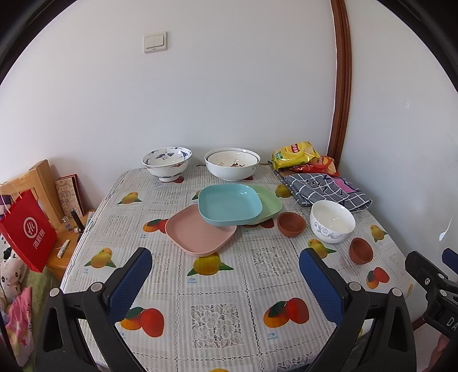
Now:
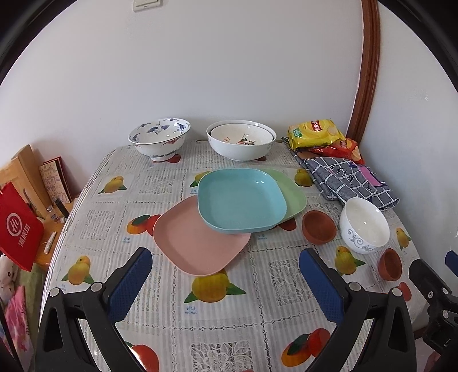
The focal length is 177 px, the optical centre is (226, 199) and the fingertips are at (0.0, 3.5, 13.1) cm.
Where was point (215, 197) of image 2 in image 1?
[210, 202]
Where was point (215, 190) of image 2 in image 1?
[211, 200]
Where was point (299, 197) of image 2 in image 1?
[277, 204]
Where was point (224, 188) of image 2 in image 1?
[218, 199]
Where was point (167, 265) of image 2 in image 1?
[175, 252]
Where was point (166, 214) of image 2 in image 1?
[174, 216]
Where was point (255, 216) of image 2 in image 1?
[240, 216]
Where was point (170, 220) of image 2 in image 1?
[177, 221]
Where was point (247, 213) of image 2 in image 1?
[234, 214]
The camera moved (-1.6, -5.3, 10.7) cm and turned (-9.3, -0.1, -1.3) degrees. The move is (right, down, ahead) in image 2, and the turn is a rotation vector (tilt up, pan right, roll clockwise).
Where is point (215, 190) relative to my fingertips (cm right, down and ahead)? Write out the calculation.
Same point in image 1: (211, 200)
Lens distortion: small
With the camera's turn undone = (211, 200) rotated by (9.3, 0.1, 1.3) degrees = (211, 171)
Parallax in y = 171 − 190 = -19 px
Pixels from centre = 171 − 199 = -28 px
Depth = (focal length × move down − pixels from centre × move ahead) ÷ parallax = (177 × (-5.3) − (-28) × 10.7) ÷ (-19) = (-938.1 − (-299.6)) ÷ (-19) = -638.5 ÷ (-19) = 33.6 cm
Right of the camera = (x − centre x) × depth ÷ focal length = (215 − 226) × 33.6 ÷ 177 = -2.1 cm
Down from the camera = (y − centre y) × depth ÷ focal length = (190 − 199) × 33.6 ÷ 177 = -1.7 cm
From the fingertips = (right, down, depth) − fingertips = (-2.1, -1.7, 33.6) − (0.0, 3.5, 13.1) = (-2.1, -5.2, 20.5) cm
If I closed now, would that point be between the fingertips? no
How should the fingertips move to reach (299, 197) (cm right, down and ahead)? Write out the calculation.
Same point in image 1: (277, 204)
Lens distortion: too large to triangulate
Depth ≈ 33.4 cm
Right of the camera ≈ 14.6 cm
Down from the camera ≈ -0.3 cm
From the fingertips = (right, down, depth) − fingertips = (14.6, -0.3, 33.4) − (0.0, 3.5, 13.1) = (14.6, -3.8, 20.3) cm
If I closed now, would that point be between the fingertips? no
